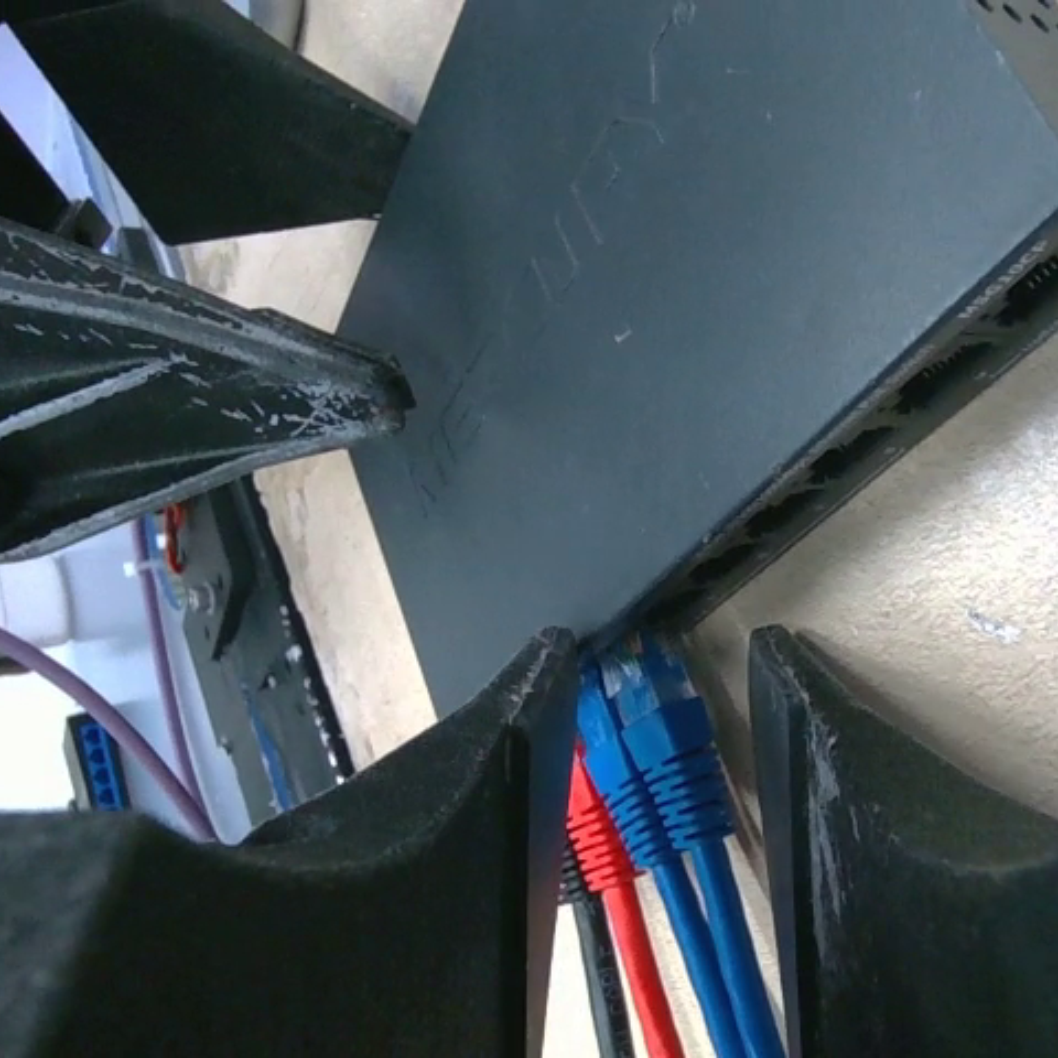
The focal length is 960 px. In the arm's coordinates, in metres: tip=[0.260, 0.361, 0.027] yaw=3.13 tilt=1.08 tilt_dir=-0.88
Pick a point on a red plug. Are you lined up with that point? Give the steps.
Red plug: pixel (596, 838)
Where the gripper would land, going straight down: (666, 710)
Error right in the picture ≈ -0.023 m
Error up in the picture ≈ -0.027 m
Picture right, in the arm's axes = (cos(yaw), sin(yaw)) = (cos(3.13), sin(3.13)) = (-1.000, 0.012)
Picture up, in the arm's axes = (-sin(yaw), cos(yaw)) = (-0.012, -1.000)
Move = error right × picture right + error up × picture up = -0.023 × (-1.000, 0.012) + (-0.027) × (-0.012, -1.000) = (0.023, 0.027) m
Goal = tip + move = (0.260, 0.361) + (0.023, 0.027) = (0.283, 0.388) m
Distance to move = √(0.023² + 0.027²) = 0.035 m
Lined up (within 0.02 m)? 0.035 ≥ 0.02, so no
